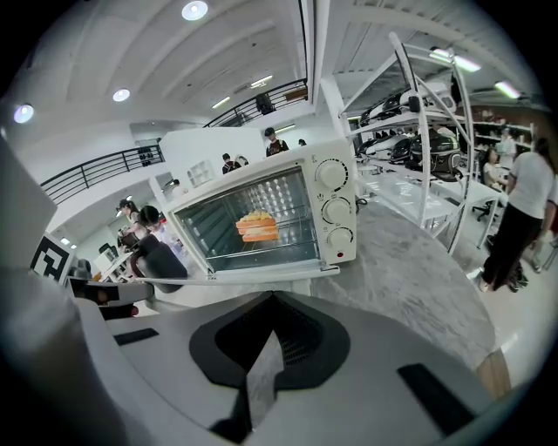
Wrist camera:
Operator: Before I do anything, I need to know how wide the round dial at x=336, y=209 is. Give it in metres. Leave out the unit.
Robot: 0.049
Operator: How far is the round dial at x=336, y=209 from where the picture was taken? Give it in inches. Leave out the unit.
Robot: 8.3
